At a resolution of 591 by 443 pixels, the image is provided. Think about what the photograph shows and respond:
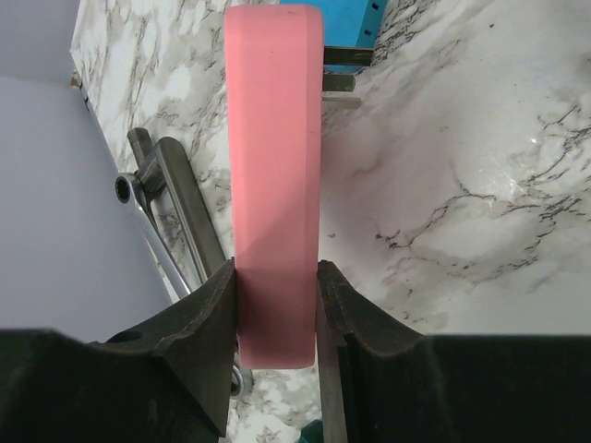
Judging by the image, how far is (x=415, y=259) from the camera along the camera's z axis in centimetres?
19.2

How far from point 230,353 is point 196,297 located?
0.085ft

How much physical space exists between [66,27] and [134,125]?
0.776 ft

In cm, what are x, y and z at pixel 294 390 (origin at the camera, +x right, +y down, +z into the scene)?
(-0.3, 12.2, 26.7)

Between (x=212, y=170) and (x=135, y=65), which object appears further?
(x=135, y=65)

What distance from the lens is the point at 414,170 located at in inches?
7.36

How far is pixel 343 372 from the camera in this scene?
0.228 ft

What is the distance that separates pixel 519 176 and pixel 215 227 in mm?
230

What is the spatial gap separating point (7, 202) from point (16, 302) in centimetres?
12.4

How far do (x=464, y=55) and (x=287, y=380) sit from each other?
9.31 inches

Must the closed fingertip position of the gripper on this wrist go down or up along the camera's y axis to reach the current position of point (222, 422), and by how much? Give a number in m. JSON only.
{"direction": "down", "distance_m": 0.037}

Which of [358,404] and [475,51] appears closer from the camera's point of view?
[358,404]

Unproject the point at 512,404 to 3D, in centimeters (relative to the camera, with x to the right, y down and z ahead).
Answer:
(1.9, 1.5, 3.1)

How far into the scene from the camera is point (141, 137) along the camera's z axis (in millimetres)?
351

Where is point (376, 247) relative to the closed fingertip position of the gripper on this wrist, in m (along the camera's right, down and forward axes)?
(0.051, -0.006, 0.058)

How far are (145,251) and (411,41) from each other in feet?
1.30

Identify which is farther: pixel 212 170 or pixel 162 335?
pixel 212 170

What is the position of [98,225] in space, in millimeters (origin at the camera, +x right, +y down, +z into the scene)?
(-248, 0, 446)

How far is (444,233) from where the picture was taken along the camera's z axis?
0.590 feet

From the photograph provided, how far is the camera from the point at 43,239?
0.40 meters

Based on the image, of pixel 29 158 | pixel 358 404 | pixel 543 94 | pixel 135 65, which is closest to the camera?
pixel 358 404

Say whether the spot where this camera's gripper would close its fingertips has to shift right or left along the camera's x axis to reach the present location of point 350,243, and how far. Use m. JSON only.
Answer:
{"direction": "right", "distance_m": 0.038}

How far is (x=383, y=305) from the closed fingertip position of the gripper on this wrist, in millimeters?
85

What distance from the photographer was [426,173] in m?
0.18

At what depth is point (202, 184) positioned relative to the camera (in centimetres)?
31.8

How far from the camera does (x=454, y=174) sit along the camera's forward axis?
17.3 centimetres

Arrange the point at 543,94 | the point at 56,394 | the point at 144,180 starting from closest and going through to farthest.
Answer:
the point at 56,394 < the point at 543,94 < the point at 144,180
